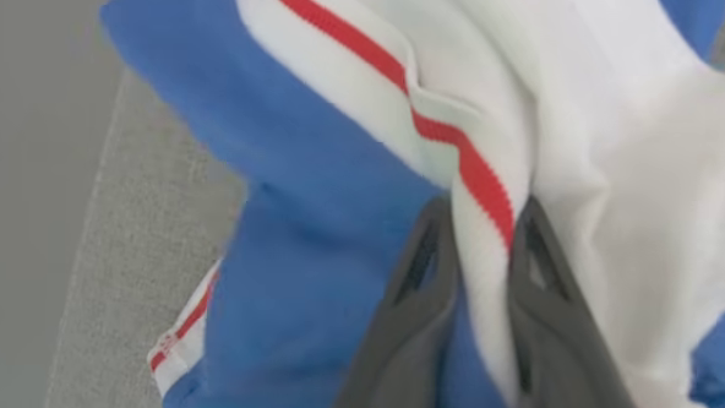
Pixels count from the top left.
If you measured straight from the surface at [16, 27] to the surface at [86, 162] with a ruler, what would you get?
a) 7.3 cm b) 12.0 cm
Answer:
a) 7.3 cm
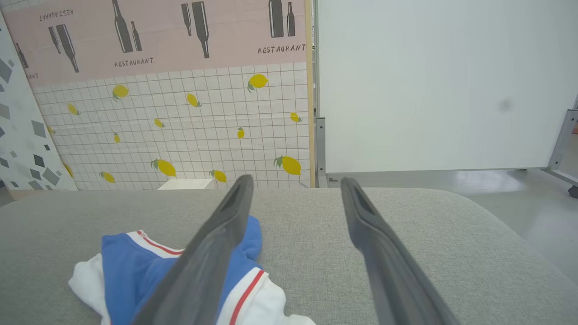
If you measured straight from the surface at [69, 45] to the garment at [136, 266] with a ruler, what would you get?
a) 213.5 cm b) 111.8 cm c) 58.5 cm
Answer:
b) 111.8 cm
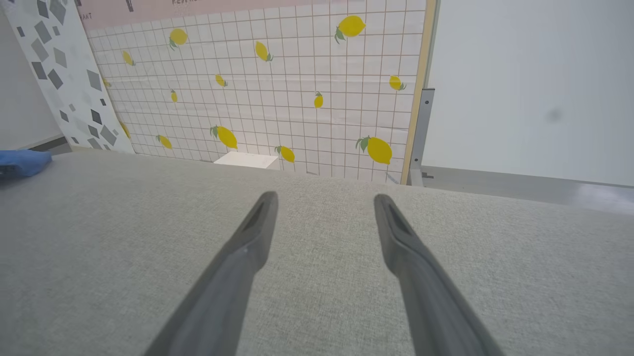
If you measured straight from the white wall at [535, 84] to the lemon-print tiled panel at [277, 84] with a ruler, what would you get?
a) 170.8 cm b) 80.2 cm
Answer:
b) 80.2 cm
